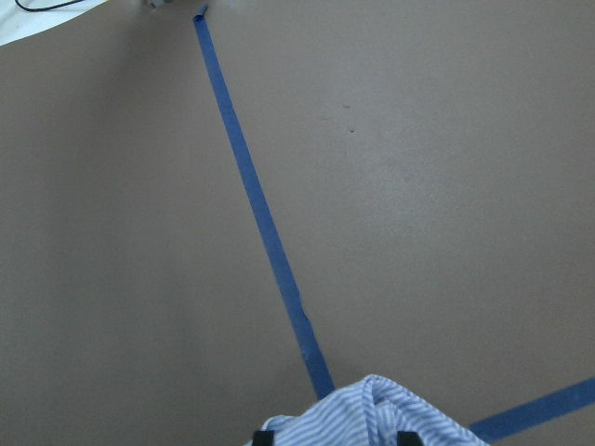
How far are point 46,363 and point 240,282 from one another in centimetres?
11.8

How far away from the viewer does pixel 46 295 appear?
26.2 centimetres

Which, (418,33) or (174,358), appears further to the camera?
(418,33)

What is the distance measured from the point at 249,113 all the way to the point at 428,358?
197mm

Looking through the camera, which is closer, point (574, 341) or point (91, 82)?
point (574, 341)

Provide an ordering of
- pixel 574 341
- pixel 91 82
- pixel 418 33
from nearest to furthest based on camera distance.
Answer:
pixel 574 341, pixel 418 33, pixel 91 82

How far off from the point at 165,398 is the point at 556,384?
0.194 m

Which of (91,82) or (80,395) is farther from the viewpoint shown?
(91,82)

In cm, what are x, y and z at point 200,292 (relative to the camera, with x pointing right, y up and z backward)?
(-5.7, -4.1, -24.9)

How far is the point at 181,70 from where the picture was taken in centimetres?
33.3

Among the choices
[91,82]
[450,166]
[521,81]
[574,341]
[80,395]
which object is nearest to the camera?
[574,341]

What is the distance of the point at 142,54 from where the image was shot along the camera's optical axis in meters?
0.347

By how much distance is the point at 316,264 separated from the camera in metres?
0.247

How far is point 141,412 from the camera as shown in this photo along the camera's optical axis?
224 mm

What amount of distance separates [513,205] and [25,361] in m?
0.294

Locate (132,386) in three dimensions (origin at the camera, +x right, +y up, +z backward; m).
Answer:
(-0.089, -0.088, -0.231)

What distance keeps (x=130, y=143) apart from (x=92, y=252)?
8.4 centimetres

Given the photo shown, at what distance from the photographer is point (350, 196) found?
0.868ft

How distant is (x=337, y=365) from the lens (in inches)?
8.68

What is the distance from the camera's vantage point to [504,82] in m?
0.287

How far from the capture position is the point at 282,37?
33.5 cm

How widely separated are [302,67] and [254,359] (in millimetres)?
209

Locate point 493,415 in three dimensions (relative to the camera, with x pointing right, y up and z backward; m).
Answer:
(0.091, -0.091, -0.201)
